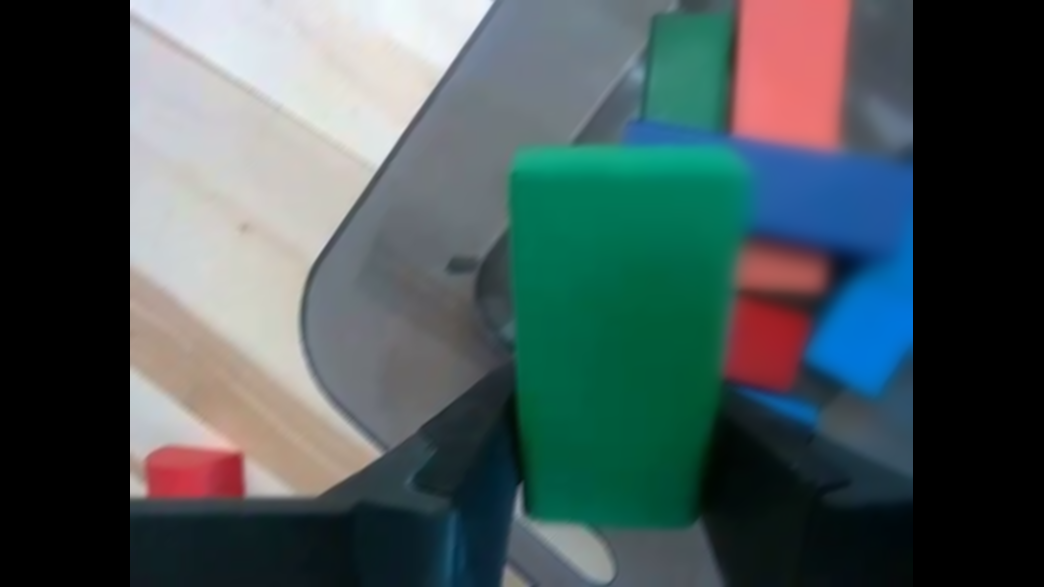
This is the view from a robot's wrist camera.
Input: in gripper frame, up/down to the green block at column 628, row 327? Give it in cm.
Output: 2.3cm up
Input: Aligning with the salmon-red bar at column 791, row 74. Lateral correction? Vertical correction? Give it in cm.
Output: 5.8cm to the right / 6.3cm up
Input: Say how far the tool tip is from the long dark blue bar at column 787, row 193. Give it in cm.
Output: 7.7cm
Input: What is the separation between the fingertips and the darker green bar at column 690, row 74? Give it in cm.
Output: 10.1cm
